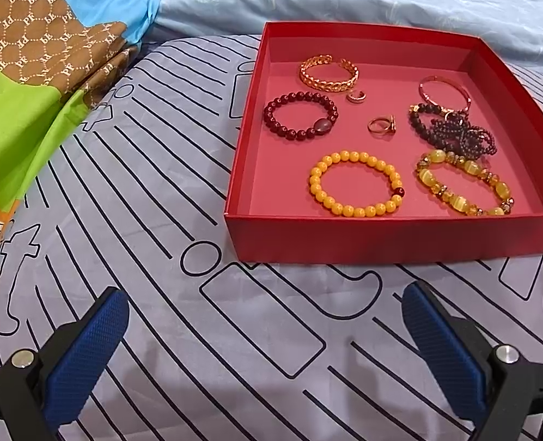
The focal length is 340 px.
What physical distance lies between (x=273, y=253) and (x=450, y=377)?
0.127 metres

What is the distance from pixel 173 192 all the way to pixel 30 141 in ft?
0.648

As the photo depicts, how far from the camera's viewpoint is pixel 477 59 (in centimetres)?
28.7

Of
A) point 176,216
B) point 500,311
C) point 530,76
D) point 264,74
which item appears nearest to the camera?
point 500,311

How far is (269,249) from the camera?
0.606 ft

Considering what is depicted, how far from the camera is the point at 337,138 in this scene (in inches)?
10.18

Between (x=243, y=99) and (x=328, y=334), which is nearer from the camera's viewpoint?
(x=328, y=334)

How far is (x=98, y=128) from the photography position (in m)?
0.293

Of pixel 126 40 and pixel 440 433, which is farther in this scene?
pixel 126 40

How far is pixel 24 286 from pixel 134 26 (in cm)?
38.2

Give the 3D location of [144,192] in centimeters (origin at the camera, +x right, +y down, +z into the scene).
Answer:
(-9.6, -2.0, 24.0)

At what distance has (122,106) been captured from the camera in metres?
0.310

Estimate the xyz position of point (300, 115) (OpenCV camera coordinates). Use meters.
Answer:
(0.026, -0.090, 0.278)

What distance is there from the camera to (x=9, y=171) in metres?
0.269

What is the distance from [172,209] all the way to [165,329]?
0.086 m

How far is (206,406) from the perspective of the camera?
0.156 metres

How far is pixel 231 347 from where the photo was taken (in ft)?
0.571
